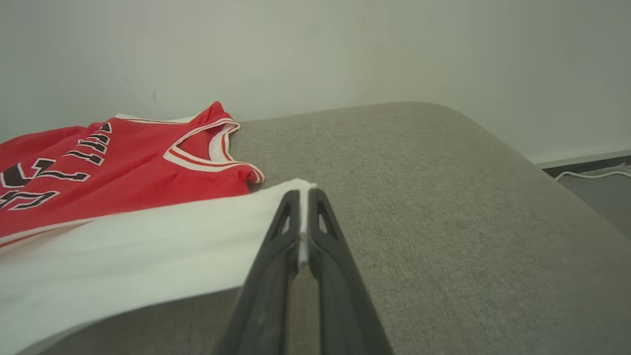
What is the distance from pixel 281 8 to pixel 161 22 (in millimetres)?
179

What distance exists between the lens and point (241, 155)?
0.277 m

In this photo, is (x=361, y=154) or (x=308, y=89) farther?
(x=308, y=89)

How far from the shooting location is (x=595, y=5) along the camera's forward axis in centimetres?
45.8

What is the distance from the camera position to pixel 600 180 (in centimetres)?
78.2

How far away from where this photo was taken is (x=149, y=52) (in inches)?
16.36

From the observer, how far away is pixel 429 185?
0.775ft

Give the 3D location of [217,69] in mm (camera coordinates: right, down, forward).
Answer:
(-161, -178, 445)

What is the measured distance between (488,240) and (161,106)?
0.505 metres

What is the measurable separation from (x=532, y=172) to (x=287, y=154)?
0.232m

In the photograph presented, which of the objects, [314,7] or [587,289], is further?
[314,7]

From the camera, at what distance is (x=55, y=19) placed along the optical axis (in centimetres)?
36.6

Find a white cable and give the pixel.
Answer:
(611,173)

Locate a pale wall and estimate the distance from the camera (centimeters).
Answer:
(347, 39), 44.3 centimeters

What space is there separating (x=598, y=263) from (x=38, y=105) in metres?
0.720

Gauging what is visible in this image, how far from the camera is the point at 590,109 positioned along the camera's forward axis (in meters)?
0.602

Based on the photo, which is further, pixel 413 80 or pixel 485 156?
pixel 413 80

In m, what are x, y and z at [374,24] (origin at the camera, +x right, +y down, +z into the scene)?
(0.094, -0.245, 0.434)

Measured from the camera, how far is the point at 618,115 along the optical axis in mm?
631
